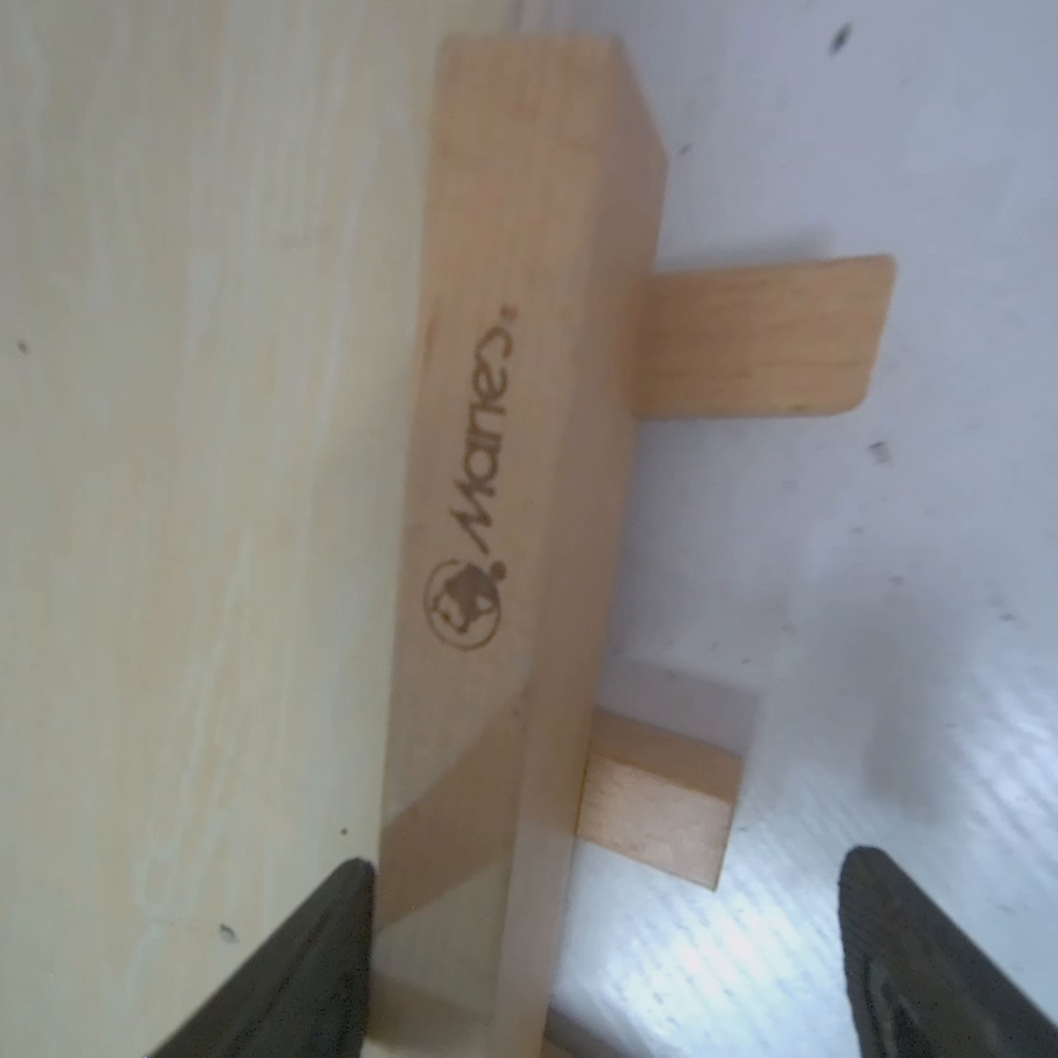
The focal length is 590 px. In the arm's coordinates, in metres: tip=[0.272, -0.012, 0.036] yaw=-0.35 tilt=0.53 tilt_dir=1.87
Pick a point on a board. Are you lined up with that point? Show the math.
Board: pixel (54, 459)
Spot straight below the gripper: (612, 841)
Offset right in the picture ≈ -0.155 m
Offset up in the picture ≈ 0.068 m
Picture right, in the arm's axes = (cos(yaw), sin(yaw)) = (cos(-0.35), sin(-0.35)) = (0.939, -0.343)
Picture up, in the arm's axes = (-sin(yaw), cos(yaw)) = (0.343, 0.939)
Move = offset right × picture right + offset up × picture up = -0.155 × (0.939, -0.343) + 0.068 × (0.343, 0.939) = (-0.122, 0.117) m
Goal = tip + move = (0.272, -0.012) + (-0.122, 0.117) = (0.150, 0.105) m
Distance to move = √((-0.122)² + 0.117²) = 0.169 m
Lined up (within 0.02 m)? 0.169 ≥ 0.02, so no
